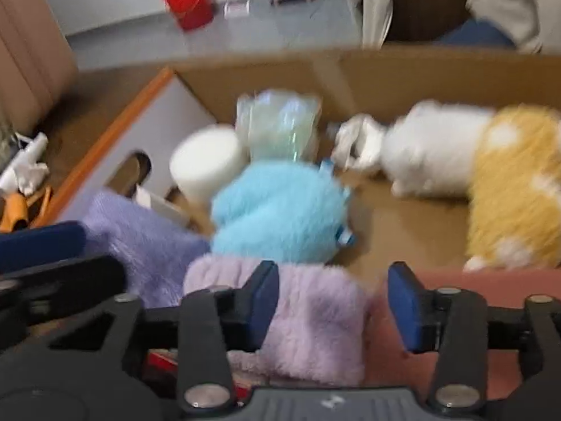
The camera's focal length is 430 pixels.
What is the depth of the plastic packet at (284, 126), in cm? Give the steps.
Real size ≈ 5.9 cm
Opposite edges: (235, 126), (317, 126)
Apparent size = 317 - 235 = 82 px
Depth = focal length × real size / apparent size = 430 × 5.9 / 82 = 30.9 cm
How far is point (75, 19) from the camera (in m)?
3.208
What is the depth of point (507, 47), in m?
0.726
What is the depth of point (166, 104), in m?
0.336
